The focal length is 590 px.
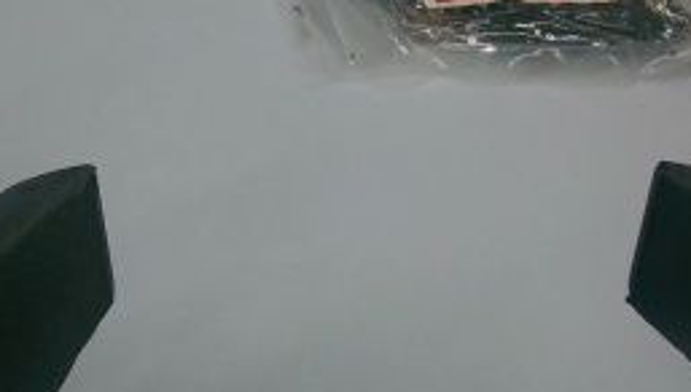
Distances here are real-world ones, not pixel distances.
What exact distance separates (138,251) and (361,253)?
7.8cm

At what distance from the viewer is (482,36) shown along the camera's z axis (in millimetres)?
308

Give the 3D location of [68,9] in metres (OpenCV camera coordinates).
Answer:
(-0.141, -0.095, 0.295)

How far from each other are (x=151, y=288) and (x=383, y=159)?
11.1 cm

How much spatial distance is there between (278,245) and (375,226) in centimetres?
3.8

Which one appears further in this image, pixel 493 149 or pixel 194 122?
pixel 493 149

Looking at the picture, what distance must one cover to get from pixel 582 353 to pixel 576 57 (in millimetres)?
185

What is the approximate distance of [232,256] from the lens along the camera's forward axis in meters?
0.200

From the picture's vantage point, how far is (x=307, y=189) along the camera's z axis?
230 millimetres

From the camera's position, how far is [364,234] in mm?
218

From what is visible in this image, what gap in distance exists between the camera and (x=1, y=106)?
0.775 ft

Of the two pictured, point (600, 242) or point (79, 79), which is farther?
point (79, 79)

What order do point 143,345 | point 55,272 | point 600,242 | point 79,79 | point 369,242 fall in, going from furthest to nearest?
point 79,79, point 600,242, point 369,242, point 143,345, point 55,272

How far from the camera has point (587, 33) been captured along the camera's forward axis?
12.69 inches

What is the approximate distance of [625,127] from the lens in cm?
29.9

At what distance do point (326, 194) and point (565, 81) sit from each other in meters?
0.167

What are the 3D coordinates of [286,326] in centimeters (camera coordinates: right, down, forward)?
(-1.9, 4.1, 18.4)

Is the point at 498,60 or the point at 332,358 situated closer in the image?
the point at 332,358

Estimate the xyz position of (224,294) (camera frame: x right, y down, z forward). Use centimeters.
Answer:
(-4.0, 3.2, 18.9)

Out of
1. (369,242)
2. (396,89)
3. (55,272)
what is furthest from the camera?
(396,89)

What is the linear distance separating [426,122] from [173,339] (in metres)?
0.156

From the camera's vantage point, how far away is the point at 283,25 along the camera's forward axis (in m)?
0.314

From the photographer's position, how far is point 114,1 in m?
0.307
